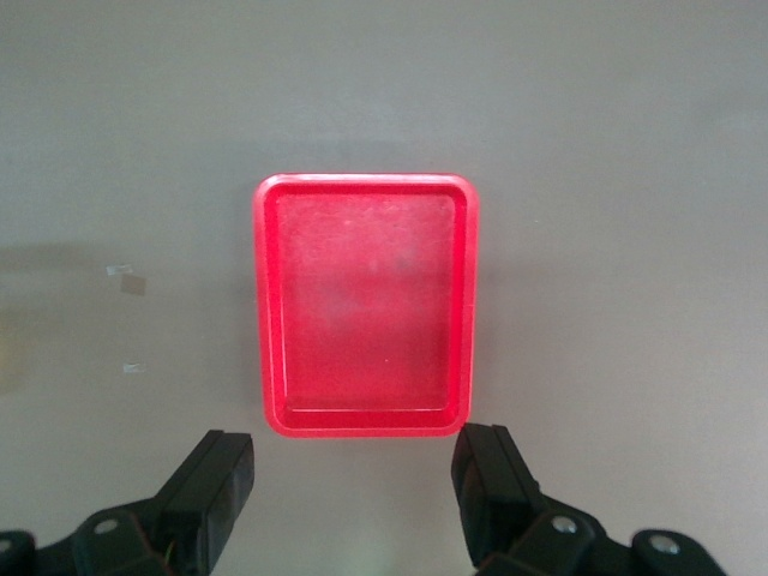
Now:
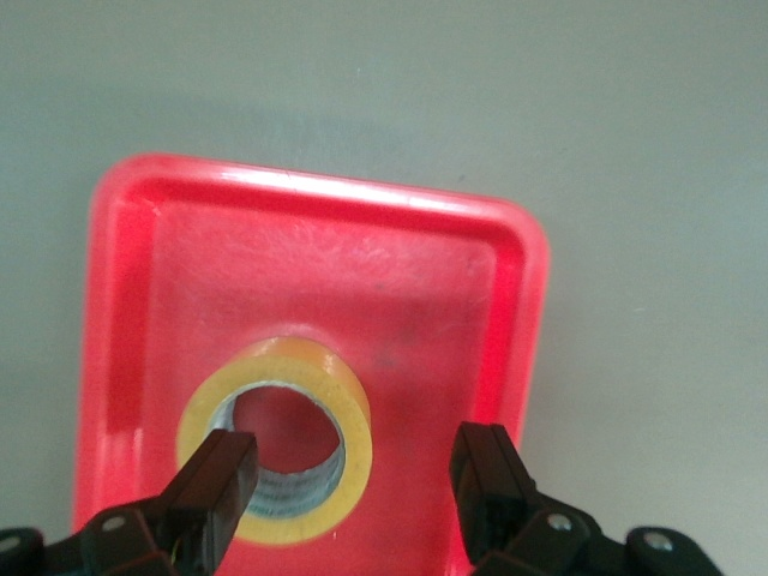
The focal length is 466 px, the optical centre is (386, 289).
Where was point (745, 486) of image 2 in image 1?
[610, 313]
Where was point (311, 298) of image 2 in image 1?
[361, 237]
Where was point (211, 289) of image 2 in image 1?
[310, 239]
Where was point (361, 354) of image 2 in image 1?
[390, 263]
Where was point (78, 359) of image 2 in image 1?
[246, 283]
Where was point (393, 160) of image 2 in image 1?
[394, 159]
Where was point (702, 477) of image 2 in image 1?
[585, 310]
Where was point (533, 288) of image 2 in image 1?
[473, 217]
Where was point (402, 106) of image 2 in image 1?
[396, 130]
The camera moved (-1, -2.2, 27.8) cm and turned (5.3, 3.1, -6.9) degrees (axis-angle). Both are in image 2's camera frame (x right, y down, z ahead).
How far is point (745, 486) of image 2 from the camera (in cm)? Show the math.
Match in image 1: (610, 313)
Lens distortion: small
With the camera's turn undone = (610, 313) rotated by (-5.3, -3.1, 6.9) degrees = (575, 380)
Parallax in x = 575 - 745 = -170 px
Pixels from centre = 575 - 386 = 189 px
Depth = (focal length × move right - pixels from centre × move ahead) / parallax = (466 × (-1) - 189 × 27.8) / (-170) = (-466 - 5254.2) / (-170) = -5720.2 / (-170) = 33.6 cm
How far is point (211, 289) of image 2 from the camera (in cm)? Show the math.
Match in image 1: (310, 239)
Lens distortion: small
With the camera's turn undone = (310, 239) rotated by (-5.3, -3.1, 6.9) degrees = (289, 272)
Parallax in x = 289 - 211 = 78 px
Pixels from centre = 289 - 386 = -97 px
Depth = (focal length × move right - pixels from centre × move ahead) / parallax = (466 × (-1) - (-97) × 27.8) / 78 = (-466 - (-2696.6)) / 78 = 2230.6 / 78 = 28.6 cm
